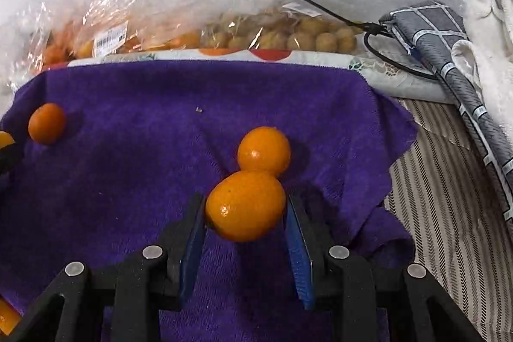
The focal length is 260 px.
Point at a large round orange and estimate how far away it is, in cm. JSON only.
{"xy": [246, 204], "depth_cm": 10.1}
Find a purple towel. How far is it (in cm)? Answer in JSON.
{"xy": [153, 134], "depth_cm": 19.2}
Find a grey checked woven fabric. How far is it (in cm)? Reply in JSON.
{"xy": [433, 25], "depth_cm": 17.6}
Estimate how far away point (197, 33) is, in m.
0.252
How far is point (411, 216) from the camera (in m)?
0.135
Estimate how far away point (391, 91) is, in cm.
19.4
